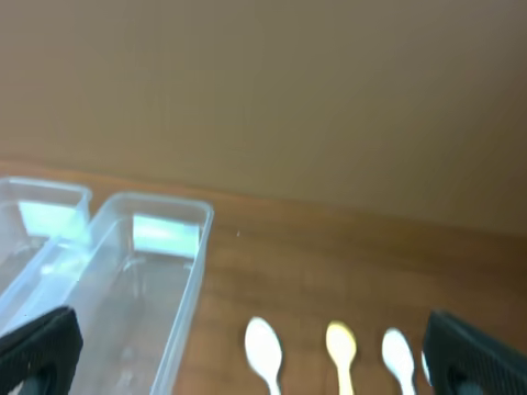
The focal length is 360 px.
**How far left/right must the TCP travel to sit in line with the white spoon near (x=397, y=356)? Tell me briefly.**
Approximately 16.0 cm right.

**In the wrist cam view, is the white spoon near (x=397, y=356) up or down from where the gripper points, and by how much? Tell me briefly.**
Estimate: 25.2 cm down.

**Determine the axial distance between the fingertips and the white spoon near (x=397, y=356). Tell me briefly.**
21.1 cm from the fingertips.

